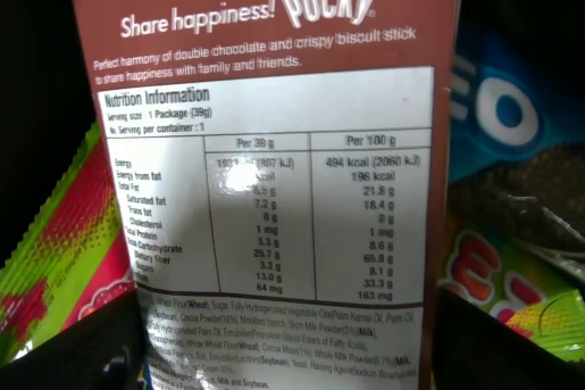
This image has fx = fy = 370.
<question>What is the lateral distance, with direction, from the gripper tips to the blue Oreo pack? Use cm. Roughly is fine. Leave out the unit. Positive means right.</question>
<answer>7</answer>
<question>As the gripper's camera sees it, which way, up or down, to aim at the blue Oreo pack?</question>
<answer>up</answer>
